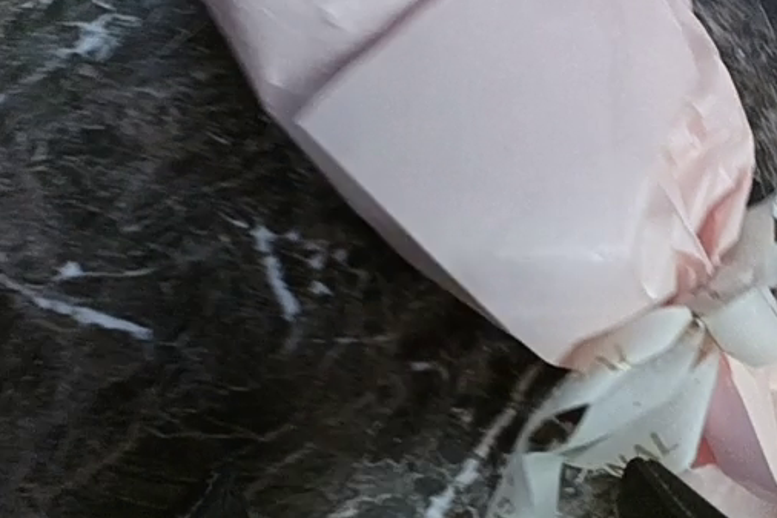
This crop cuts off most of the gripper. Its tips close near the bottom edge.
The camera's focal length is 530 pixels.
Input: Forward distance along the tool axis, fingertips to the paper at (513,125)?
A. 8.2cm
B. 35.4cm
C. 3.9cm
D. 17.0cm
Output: A
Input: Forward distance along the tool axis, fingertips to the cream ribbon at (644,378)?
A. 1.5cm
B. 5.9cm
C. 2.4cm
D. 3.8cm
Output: B
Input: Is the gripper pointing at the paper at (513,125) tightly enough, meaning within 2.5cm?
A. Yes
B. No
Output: B
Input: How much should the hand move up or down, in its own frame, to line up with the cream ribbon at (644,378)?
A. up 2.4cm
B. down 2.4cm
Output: B
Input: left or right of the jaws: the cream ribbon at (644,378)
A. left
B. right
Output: B
